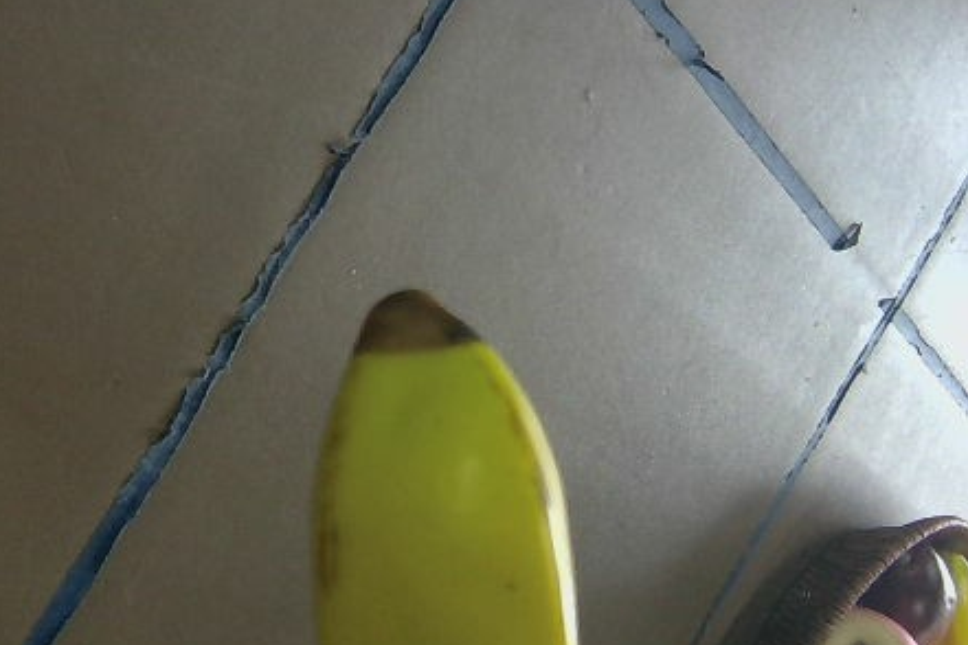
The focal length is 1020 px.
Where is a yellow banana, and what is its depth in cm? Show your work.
Position in the image: (444, 569)
Edges: (318, 525), (565, 515)
Apparent size = √((565 − 318)² + (525 − 515)²) = 247 px
Physical size ≈ 3.1 cm
Distance = focal length × physical size / apparent size = 1020 × 3.1 / 247 = 12.8 cm
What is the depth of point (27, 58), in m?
0.247
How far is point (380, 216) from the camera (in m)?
0.330
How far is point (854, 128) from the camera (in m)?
0.487
